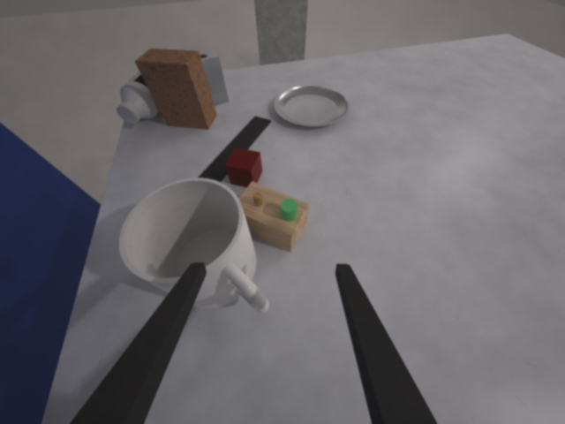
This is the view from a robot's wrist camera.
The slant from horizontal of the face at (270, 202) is 0°.
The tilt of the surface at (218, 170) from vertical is 90°.
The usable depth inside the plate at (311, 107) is 1 cm.
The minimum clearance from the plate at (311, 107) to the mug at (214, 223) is 20 cm.
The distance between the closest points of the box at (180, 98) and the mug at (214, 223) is 19 cm.
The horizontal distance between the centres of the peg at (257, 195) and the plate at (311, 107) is 25 cm.
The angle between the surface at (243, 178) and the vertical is 0°.
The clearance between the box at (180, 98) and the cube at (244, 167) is 11 cm.
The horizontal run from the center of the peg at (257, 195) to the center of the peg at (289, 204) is 3 cm.
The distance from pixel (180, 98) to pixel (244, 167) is 17 cm.
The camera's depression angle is 56°.
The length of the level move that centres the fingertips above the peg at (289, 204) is 8 cm.
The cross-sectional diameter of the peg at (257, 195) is 1 cm.
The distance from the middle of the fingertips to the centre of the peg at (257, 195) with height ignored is 9 cm.
